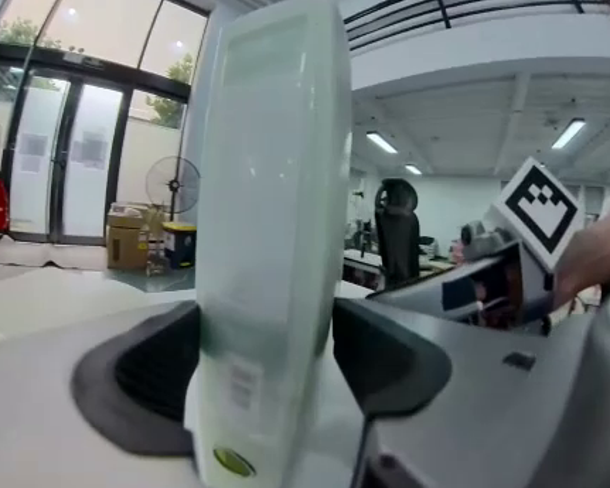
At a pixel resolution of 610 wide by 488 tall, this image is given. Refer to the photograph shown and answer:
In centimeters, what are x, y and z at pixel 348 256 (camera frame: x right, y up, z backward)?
(48.0, -14.5, -239.1)

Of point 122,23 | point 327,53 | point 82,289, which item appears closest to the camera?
point 327,53

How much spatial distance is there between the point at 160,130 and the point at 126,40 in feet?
5.23

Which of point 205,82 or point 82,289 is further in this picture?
point 205,82

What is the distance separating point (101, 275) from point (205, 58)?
3486mm

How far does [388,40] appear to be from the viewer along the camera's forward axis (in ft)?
5.81

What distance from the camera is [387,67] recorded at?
1.74 m

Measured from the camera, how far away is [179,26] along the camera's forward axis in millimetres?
1958

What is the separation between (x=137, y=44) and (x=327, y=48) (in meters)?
4.03

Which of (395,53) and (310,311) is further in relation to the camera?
(395,53)

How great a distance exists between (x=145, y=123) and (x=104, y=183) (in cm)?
107.3

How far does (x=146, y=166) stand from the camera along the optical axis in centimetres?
241.5

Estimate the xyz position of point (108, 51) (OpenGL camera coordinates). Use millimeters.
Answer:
(-2695, 2595, -1384)

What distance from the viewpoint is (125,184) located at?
2260 millimetres

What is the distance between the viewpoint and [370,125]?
3.44 m

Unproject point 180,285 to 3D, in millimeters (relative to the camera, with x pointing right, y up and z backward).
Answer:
(-1278, -481, -2026)

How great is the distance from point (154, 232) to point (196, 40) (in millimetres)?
3379

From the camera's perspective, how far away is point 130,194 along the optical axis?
2.36 meters

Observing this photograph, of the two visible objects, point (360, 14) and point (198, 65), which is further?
point (198, 65)

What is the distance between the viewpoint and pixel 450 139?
3.46 metres

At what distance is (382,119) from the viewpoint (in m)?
2.86

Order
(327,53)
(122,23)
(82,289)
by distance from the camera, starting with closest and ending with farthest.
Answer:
(327,53) < (82,289) < (122,23)

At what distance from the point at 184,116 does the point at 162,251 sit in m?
2.15
